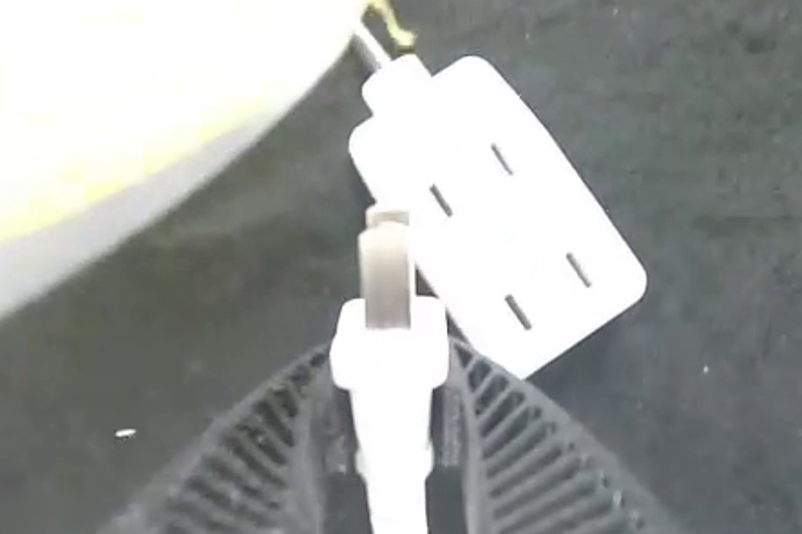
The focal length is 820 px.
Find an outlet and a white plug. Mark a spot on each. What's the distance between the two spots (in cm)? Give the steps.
Outlet: at (516, 243), depth: about 13.3 cm
White plug: at (391, 343), depth: about 11.4 cm
Offset across the image: about 2.4 cm
Depth offset = 13.3 - 11.4 = 1.9 cm
Total distance = sqrt(offset across the image^2 + depth offset^2) = sqrt(2.4^2 + 1.9^2) = 3.1 cm
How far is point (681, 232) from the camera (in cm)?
15.4
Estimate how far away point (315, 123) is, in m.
0.153
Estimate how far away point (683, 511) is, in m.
0.154
